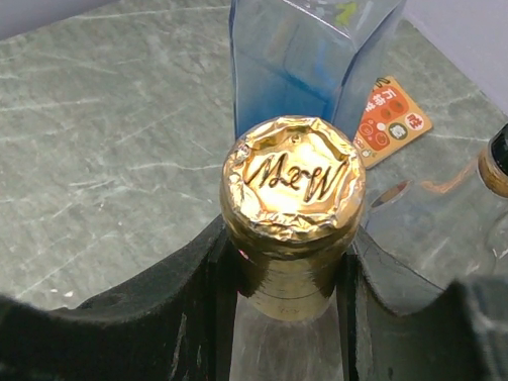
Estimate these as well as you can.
**Question:** Determine the left-right offset of the small orange notebook at (394,121) from the fingertips.
A) 3.9 inches to the left B) 3.9 inches to the right
**Answer:** B

**Question:** How far does the hand have to reach forward to get level with the small orange notebook at (394,121)?
A) 10.8 inches B) 6.7 inches
**Answer:** A

**Question:** Could you work out how far sideways the hand has to go to line up with the blue bottle at (317,2)?
**Answer:** 0.3 inches to the right.

**Question:** Along the gripper's pointing direction, how far is the fingertip plane from the blue bottle at (317,2)?
A) 0.9 inches B) 1.6 inches C) 3.1 inches
**Answer:** C

